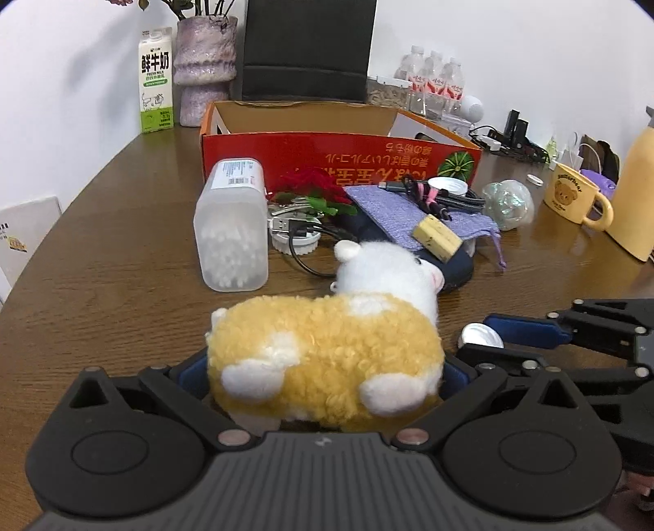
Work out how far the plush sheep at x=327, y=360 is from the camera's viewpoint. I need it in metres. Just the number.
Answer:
0.102
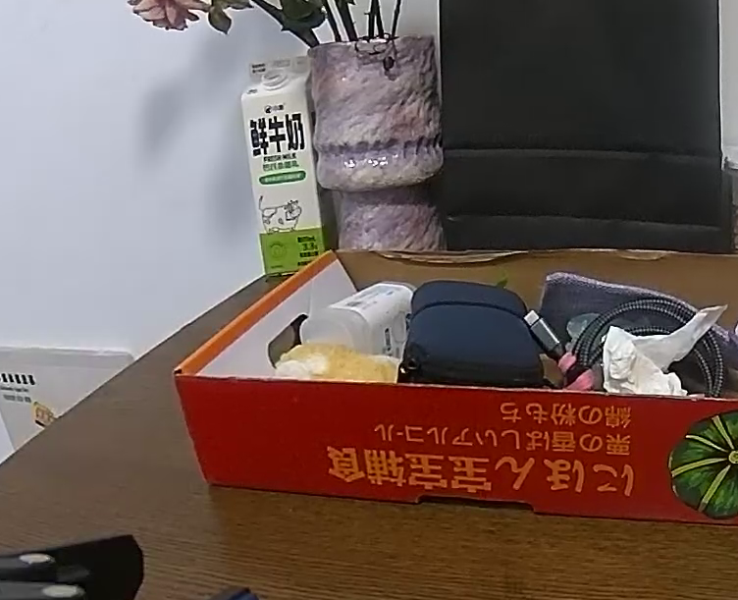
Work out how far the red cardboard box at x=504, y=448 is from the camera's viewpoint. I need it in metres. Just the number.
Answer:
0.331
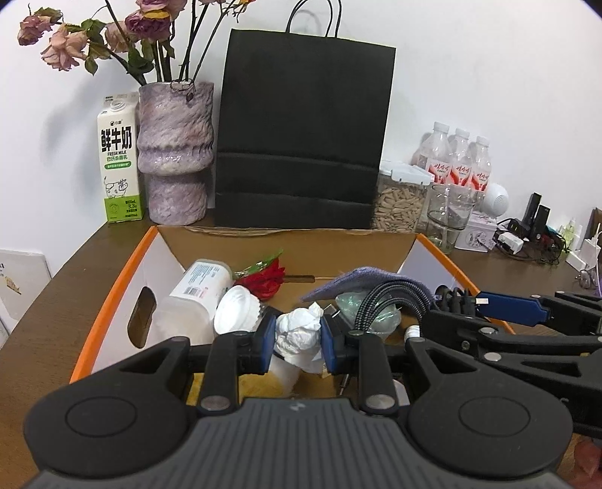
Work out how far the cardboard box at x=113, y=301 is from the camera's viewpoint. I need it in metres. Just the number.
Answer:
0.178
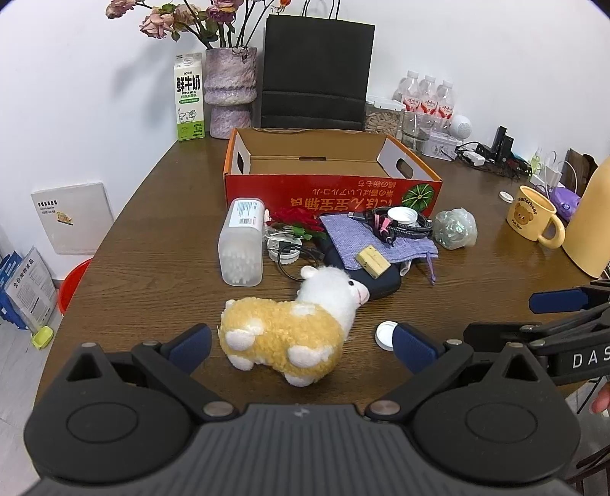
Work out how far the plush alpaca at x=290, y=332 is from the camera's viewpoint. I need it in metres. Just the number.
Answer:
0.205
